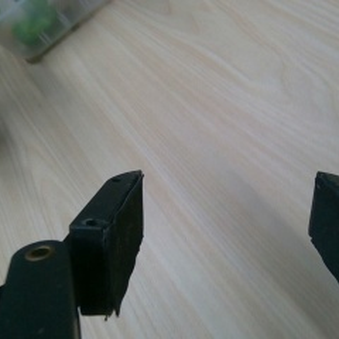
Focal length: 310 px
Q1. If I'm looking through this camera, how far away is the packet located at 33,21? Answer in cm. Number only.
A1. 28.0

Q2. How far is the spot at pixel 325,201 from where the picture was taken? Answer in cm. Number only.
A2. 8.8

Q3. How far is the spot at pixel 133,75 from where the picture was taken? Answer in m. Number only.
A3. 0.255

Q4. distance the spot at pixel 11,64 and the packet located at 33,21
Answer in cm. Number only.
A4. 6.8

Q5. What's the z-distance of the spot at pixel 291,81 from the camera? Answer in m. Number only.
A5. 0.195

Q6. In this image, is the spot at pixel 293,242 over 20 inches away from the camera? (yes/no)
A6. No.

